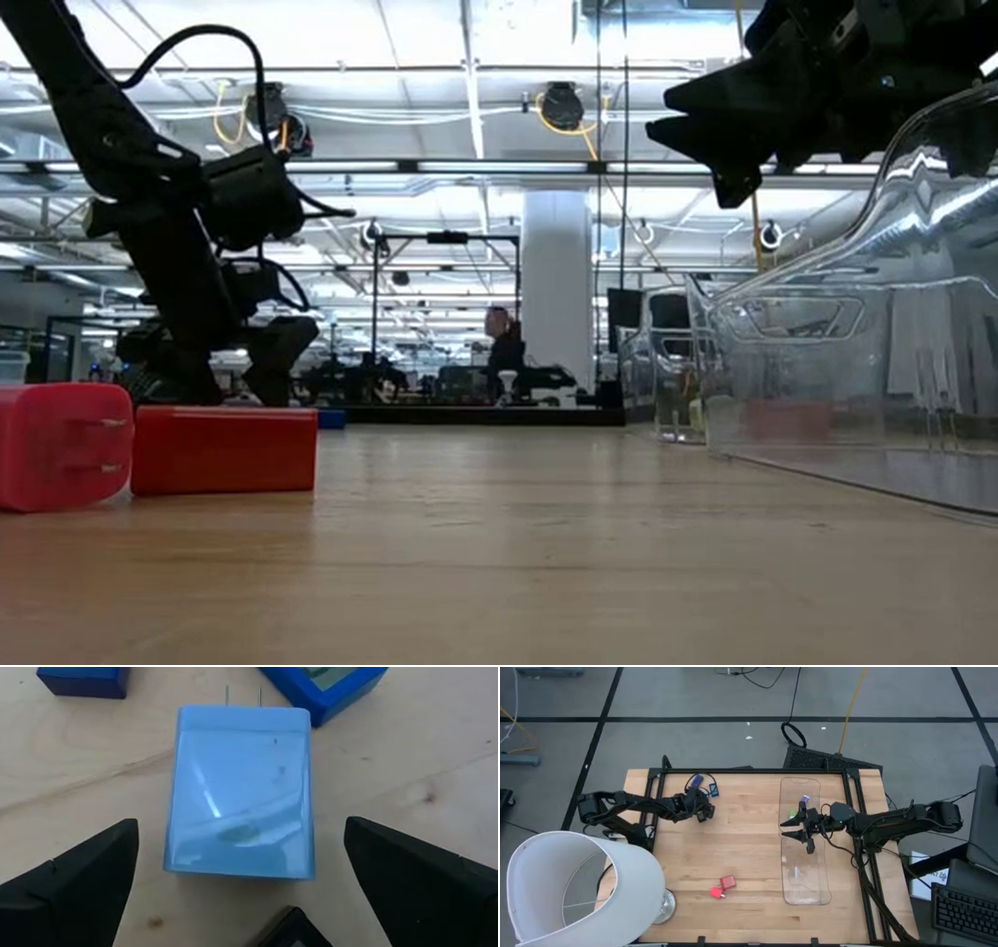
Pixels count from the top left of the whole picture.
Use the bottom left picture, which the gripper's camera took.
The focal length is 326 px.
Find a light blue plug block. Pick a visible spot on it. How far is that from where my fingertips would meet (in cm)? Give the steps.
Where the fingertips would meet: at (240, 828), depth ≈ 11.0 cm
Light blue plug block: at (240, 793), depth ≈ 10.5 cm
Ahead = object depth − fingertip depth = 10.5 − 11.0 = -0.5 cm
Right of the fingertips ≈ 0.0 cm
Down from the fingertips ≈ -1.2 cm
Straight-line distance = √(ahead² + right² + down²) = √((-0.5)² + 0.0² + (-1.2)²) = 1.3 cm
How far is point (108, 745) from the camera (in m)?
0.148
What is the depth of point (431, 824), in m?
0.126
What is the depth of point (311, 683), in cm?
13.3
